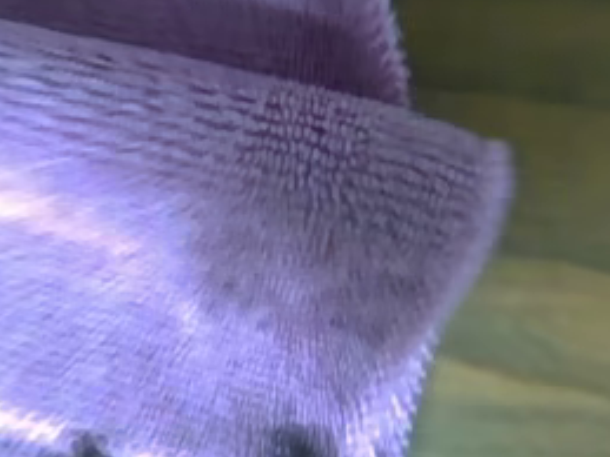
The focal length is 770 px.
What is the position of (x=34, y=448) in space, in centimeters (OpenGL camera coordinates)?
(-5.2, -4.3, -14.3)

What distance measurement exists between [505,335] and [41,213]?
8.2 cm

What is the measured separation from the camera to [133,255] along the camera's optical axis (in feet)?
0.427

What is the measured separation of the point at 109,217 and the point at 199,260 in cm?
1.7

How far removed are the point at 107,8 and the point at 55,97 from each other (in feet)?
0.055

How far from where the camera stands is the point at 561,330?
136 millimetres

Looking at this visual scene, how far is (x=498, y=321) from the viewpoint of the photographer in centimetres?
13.5

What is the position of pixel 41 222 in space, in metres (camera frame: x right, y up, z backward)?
(-0.046, 0.001, -0.128)

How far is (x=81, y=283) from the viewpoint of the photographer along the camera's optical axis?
0.133m

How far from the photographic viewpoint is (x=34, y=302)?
0.134 metres

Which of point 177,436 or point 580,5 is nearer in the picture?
point 580,5

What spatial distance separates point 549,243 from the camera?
0.430 ft

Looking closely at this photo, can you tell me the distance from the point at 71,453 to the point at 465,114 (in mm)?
95

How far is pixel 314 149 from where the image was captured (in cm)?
12.3

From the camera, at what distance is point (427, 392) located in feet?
0.455

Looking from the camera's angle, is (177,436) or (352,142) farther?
(177,436)

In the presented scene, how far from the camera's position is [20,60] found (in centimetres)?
11.8

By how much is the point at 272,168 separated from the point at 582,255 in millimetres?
52

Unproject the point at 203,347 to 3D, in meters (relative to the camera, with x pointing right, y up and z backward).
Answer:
(-0.018, -0.021, -0.136)

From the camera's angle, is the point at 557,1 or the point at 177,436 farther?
the point at 177,436
